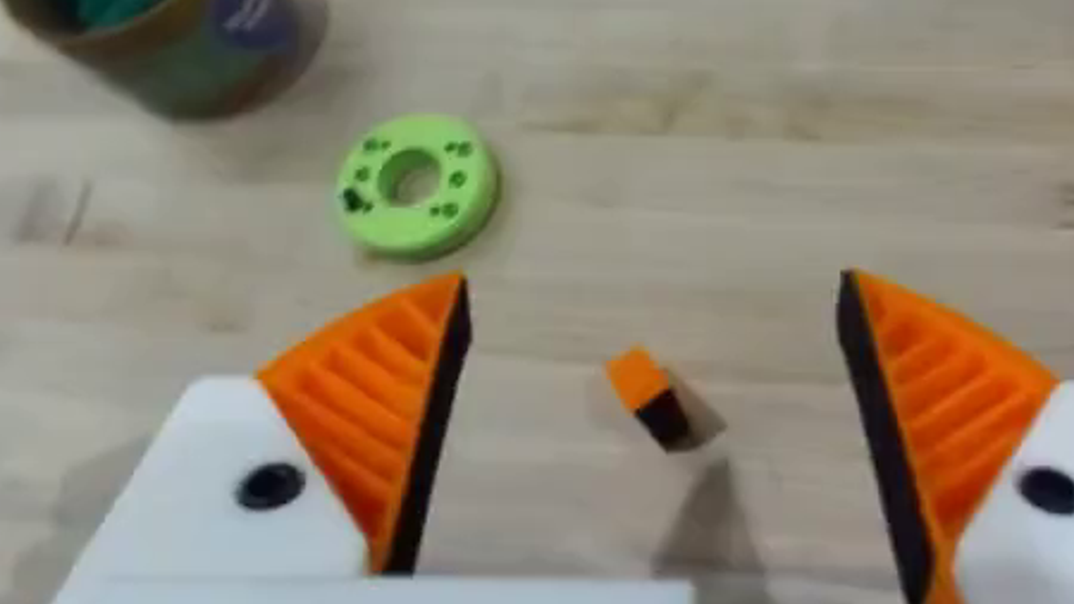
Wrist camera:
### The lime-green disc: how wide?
~3.6 inches.

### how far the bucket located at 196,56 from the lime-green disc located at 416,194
~5.8 inches.

